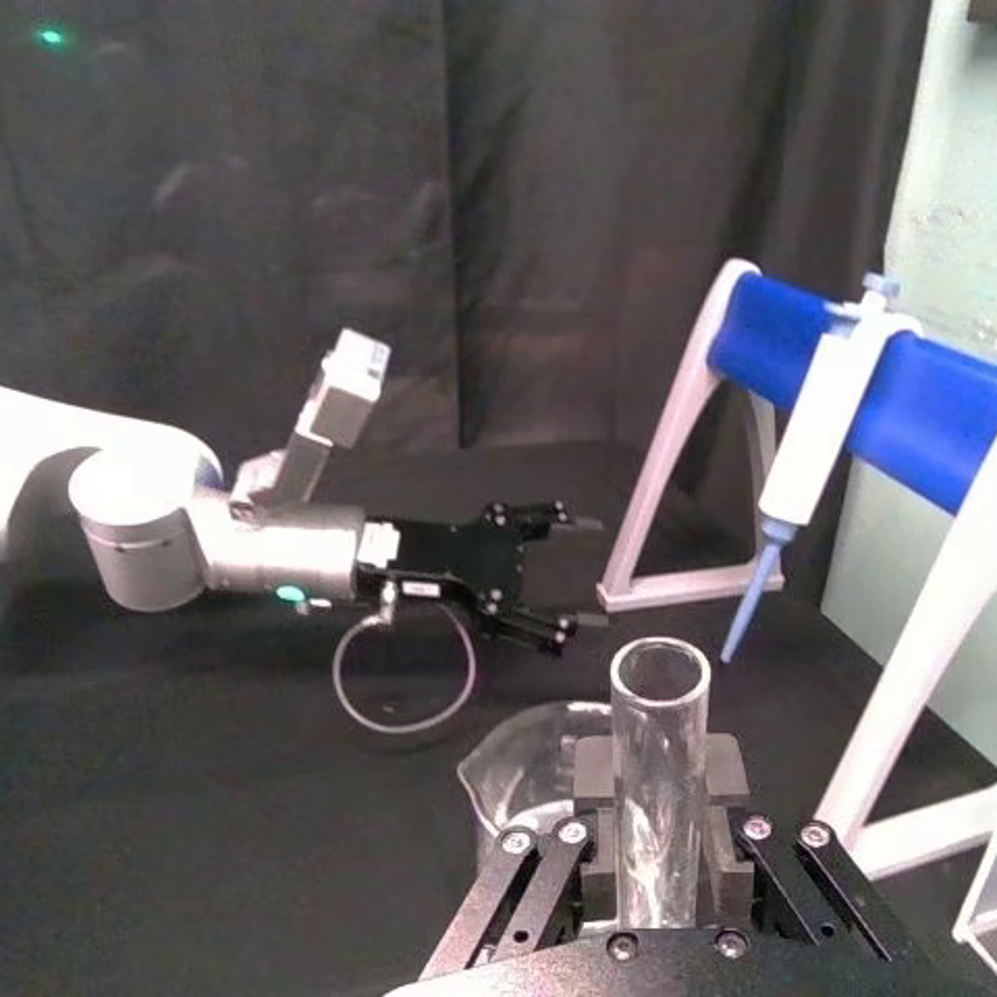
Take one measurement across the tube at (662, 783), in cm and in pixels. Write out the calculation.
Physical size ≈ 1.5 cm
Edge pixels: (615, 783), (705, 783)
Apparent size = 705 - 615 = 90 px
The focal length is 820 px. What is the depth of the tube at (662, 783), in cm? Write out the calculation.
Depth = focal length * physical size / apparent size = 820 * 1.5 / 90 = 13.7 cm
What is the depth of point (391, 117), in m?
0.76
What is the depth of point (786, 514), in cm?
45.2
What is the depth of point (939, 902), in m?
0.43
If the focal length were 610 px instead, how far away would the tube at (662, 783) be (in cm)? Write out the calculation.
Depth = focal length * physical size / apparent size = 610 * 1.5 / 90 = 10.2 cm
